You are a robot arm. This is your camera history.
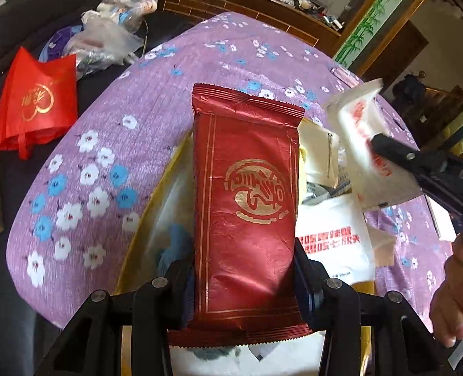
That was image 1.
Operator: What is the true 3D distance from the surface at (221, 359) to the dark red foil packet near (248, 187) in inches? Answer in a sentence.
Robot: The estimated distance from the dark red foil packet near (248, 187) to the surface at (221, 359) is 4.8 in.
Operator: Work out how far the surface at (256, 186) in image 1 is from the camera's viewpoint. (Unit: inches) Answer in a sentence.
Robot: The distance between the lens and the surface at (256, 186) in image 1 is 4.3 in.
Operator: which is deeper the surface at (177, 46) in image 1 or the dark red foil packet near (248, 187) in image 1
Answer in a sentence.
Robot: When the surface at (177, 46) in image 1 and the dark red foil packet near (248, 187) in image 1 are compared by camera distance, the farther is the surface at (177, 46) in image 1.
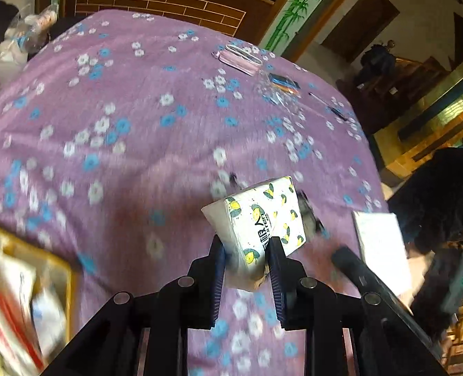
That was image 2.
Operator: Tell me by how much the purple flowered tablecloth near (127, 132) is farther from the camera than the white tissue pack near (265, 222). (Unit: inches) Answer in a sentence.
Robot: Behind the white tissue pack near (265, 222), at a greater camera distance, sits the purple flowered tablecloth near (127, 132), by 5.5 in.
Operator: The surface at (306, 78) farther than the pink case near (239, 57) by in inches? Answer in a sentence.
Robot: In this image, the surface at (306, 78) is behind the pink case near (239, 57) by roughly 5.2 in.
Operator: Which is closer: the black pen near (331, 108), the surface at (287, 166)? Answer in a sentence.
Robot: Of the black pen near (331, 108) and the surface at (287, 166), the one in front from the camera's view is the surface at (287, 166).
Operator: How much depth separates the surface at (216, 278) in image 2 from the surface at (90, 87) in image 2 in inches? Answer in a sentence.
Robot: The camera's distance to the surface at (90, 87) in image 2 is greater than its distance to the surface at (216, 278) in image 2 by 7.1 in.
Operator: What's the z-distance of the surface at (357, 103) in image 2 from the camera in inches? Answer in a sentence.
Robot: From where the picture was taken, the surface at (357, 103) in image 2 is about 94.4 in away.
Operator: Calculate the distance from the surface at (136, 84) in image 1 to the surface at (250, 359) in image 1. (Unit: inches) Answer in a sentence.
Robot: Measured point to point, the surface at (136, 84) in image 1 and the surface at (250, 359) in image 1 are 12.2 in apart.
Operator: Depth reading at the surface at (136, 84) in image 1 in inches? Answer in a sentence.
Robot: In camera coordinates, the surface at (136, 84) in image 1 has a depth of 9.0 in.
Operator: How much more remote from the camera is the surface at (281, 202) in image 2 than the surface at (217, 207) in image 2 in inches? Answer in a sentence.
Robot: Relative to the camera, the surface at (281, 202) in image 2 is deeper than the surface at (217, 207) in image 2 by 1.1 in.
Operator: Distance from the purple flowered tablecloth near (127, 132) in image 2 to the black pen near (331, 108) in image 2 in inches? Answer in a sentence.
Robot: The estimated distance from the purple flowered tablecloth near (127, 132) in image 2 to the black pen near (331, 108) in image 2 is 20.1 in.
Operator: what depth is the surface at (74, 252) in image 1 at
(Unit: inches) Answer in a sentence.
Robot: From the lens, the surface at (74, 252) in image 1 is about 4.9 in away.
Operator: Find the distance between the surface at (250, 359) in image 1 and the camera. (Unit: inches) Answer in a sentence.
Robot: Looking through the camera, the surface at (250, 359) in image 1 is about 4.8 in away.
